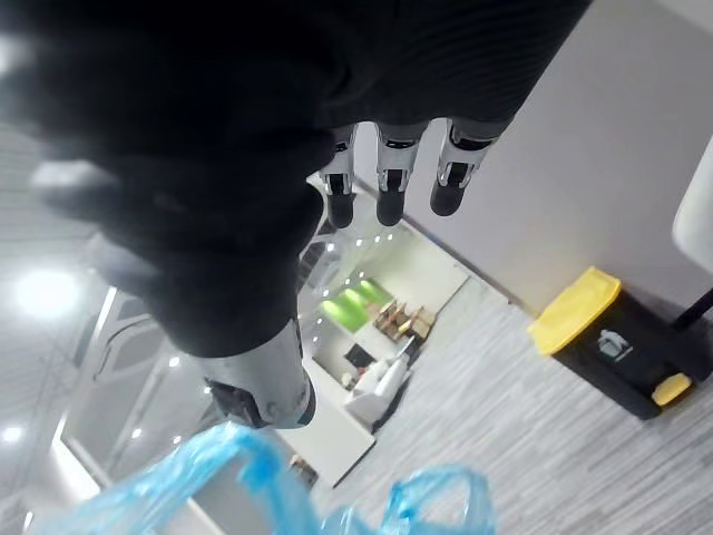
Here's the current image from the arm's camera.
Now determine: the bag or the small bin, which is farther from the camera? Tell me briefly.
Answer:
The small bin, I'd say.
What's the small bin's width, in centimetres? Tell me briefly.
Answer:
Maybe 30.7 centimeters.
Distance, the small bin at (x=595, y=328) to the bag at (x=137, y=506), in centimetres? Tell me briefly.
Answer:
The distance is about 133.5 centimeters.
